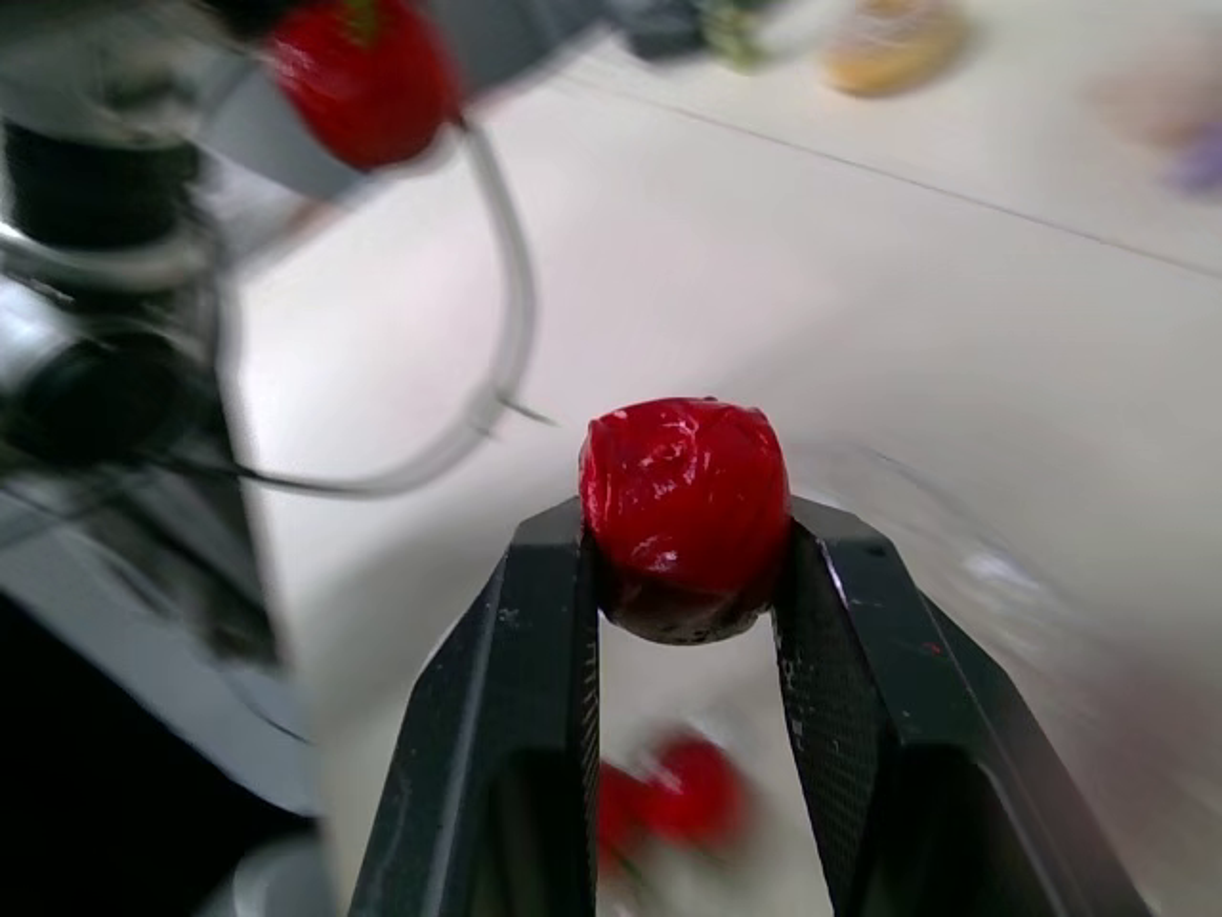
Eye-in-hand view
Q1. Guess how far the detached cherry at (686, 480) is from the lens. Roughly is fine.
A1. 3in

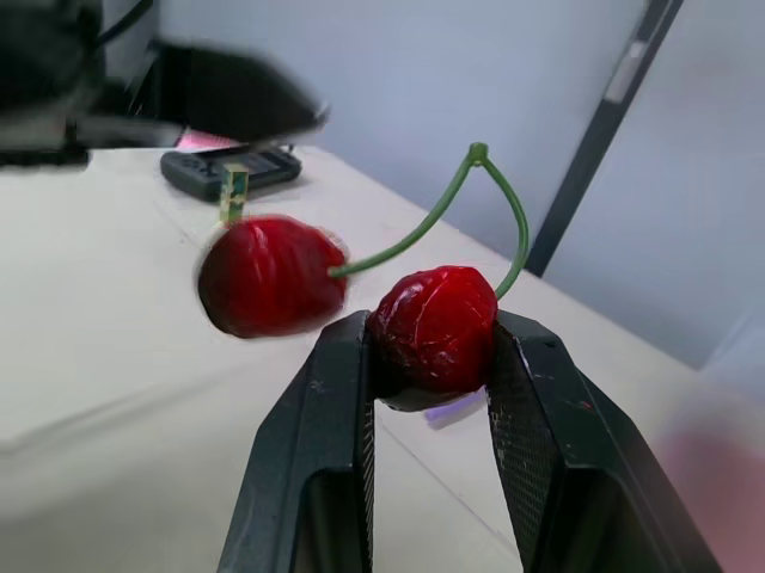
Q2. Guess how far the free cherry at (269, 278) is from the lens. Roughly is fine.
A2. 3in

